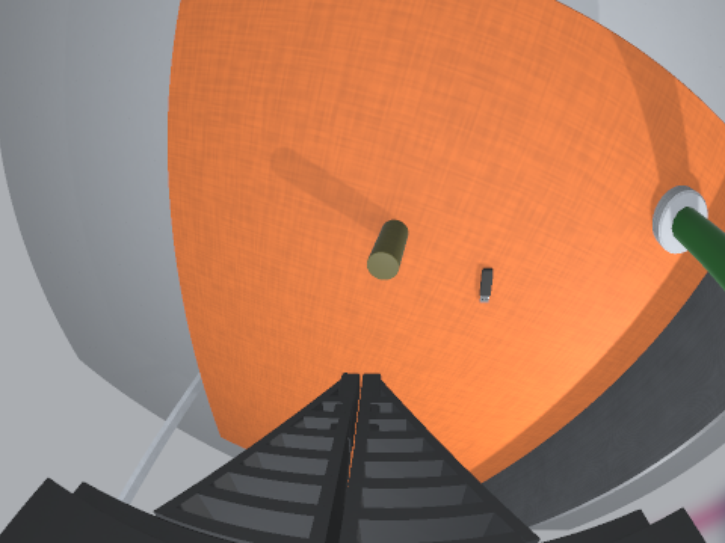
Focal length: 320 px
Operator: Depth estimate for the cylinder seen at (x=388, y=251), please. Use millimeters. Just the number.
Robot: 324
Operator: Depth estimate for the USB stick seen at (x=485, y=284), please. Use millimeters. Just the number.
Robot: 394
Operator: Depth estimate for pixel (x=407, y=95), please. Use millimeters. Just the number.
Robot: 302
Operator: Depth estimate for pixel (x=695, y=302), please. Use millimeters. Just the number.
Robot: 323
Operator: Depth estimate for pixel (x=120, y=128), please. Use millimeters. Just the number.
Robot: 1361
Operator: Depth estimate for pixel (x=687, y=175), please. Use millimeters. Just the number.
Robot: 240
